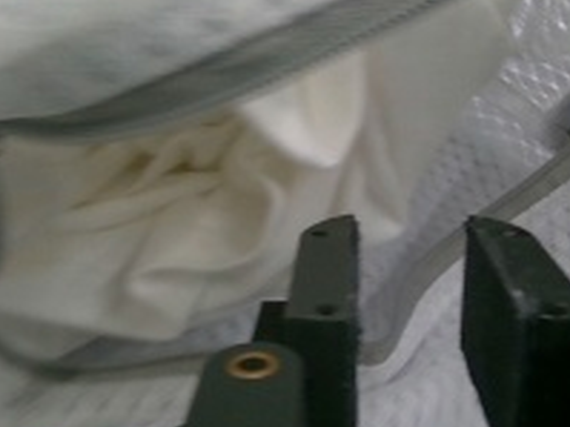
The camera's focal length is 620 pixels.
| the point at (419, 362) depth from viewpoint | 6.5 inches |
| range offset the point at (511, 121) behind the point at (548, 293) | 6.0 inches |
| the point at (136, 379) behind the point at (293, 422) (depth) | 3.7 inches |
| farther from camera (the point at (233, 388) vs the point at (542, 116)) | the point at (542, 116) |
| Distance (the point at (511, 121), the point at (233, 388)) | 7.6 inches |
| the point at (136, 379)–the point at (293, 422) distance | 4.1 inches |
